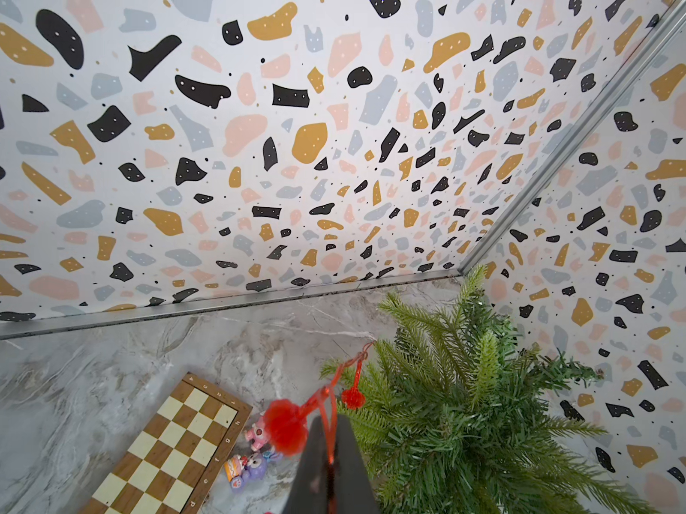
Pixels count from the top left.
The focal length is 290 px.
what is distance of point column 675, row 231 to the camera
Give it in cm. 57.1
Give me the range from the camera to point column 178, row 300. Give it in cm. 58.3
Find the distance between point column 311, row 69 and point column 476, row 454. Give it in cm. 44.7
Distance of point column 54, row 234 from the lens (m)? 0.400
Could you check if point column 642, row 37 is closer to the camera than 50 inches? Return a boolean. True
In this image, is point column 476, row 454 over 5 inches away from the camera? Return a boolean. True
